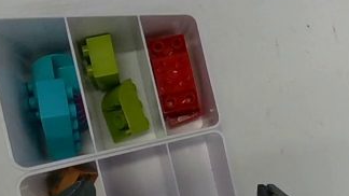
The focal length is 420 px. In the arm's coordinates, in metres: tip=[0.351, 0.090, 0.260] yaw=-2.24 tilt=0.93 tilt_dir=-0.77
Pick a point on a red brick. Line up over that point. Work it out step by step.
Red brick: at (175, 73)
Going straight down, the gripper lands at: (150, 171)
Offset right in the image: about 0.017 m
Offset up in the image: about 0.083 m
Image right, in the arm's axes = (cos(yaw), sin(yaw)) = (cos(-2.24), sin(-2.24)) = (-0.620, -0.784)
Image up, in the arm's axes = (-sin(yaw), cos(yaw)) = (0.784, -0.620)
Move = offset right * image right + offset up * image up = 0.017 * (-0.620, -0.784) + 0.083 * (0.784, -0.620) = (0.055, -0.065) m
Target = tip + move = (0.351, 0.090) + (0.055, -0.065) = (0.406, 0.025) m
Length of the move = sqrt(0.055^2 + (-0.065)^2) = 0.085 m
Already lined up (within 0.02 m)? 0.085 >= 0.02, so no
